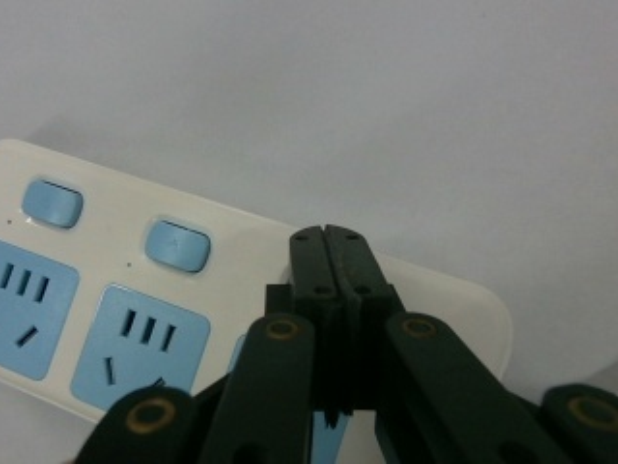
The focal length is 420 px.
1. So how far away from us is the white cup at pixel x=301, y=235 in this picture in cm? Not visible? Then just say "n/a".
n/a
